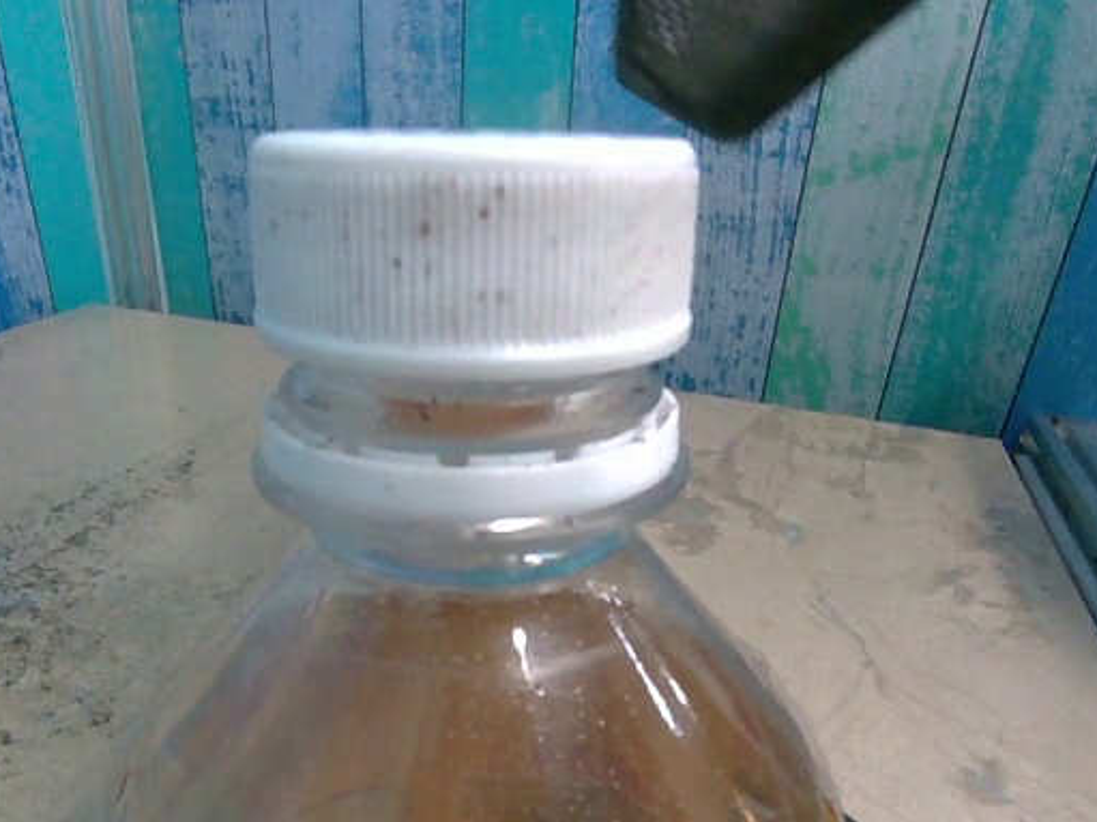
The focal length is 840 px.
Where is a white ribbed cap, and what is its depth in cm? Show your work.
Location: (419, 256)
Opposite edges: (471, 378), (475, 133)
Span in the image = √((475 - 471)² + (378 - 133)²) = 245 px
True span ≈ 1.3 cm
Distance = focal length × true span / span in the image = 840 × 1.3 / 245 = 4.5 cm
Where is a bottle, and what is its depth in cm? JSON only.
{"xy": [477, 784], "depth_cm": 5.7}
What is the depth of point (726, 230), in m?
0.58
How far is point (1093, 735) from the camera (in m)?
0.28
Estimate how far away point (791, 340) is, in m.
0.60
